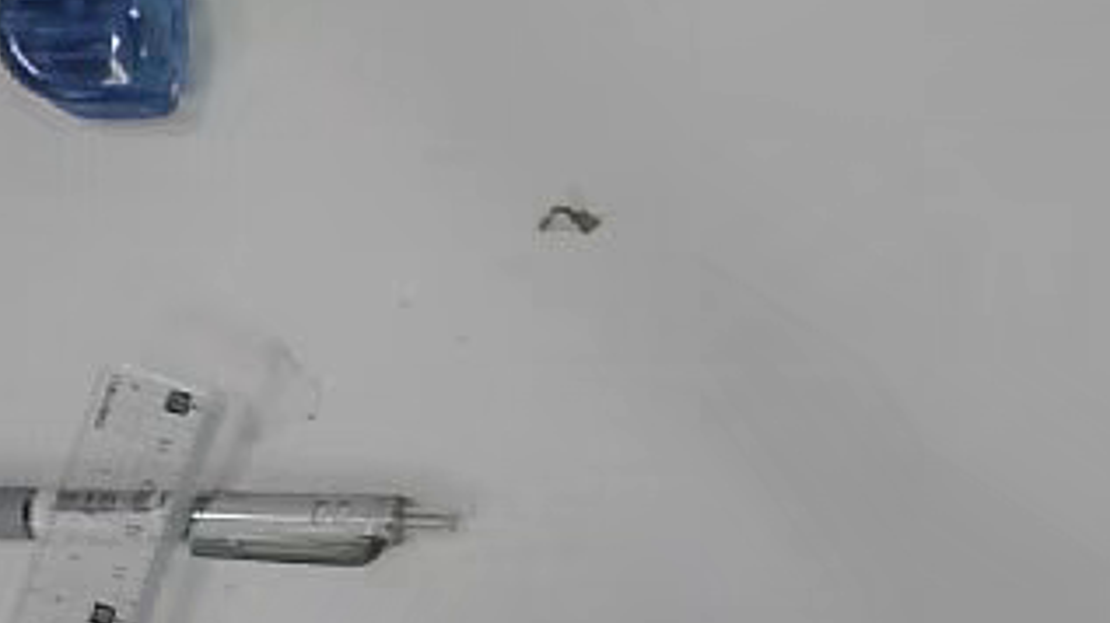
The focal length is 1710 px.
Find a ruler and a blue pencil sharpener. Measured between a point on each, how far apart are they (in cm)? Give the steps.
Ruler: at (113, 523), depth ≈ 38.2 cm
Blue pencil sharpener: at (92, 22), depth ≈ 37.8 cm
Gap across the image ≈ 11.0 cm
Depth gap = 38.2 - 37.8 = 0.4 cm
Straight-line distance = √(gap across the image² + depth gap²) = √(11.0² + 0.4²) = 11.0 cm
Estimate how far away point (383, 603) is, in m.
0.384
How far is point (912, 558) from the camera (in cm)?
36.8
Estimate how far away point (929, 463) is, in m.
0.368
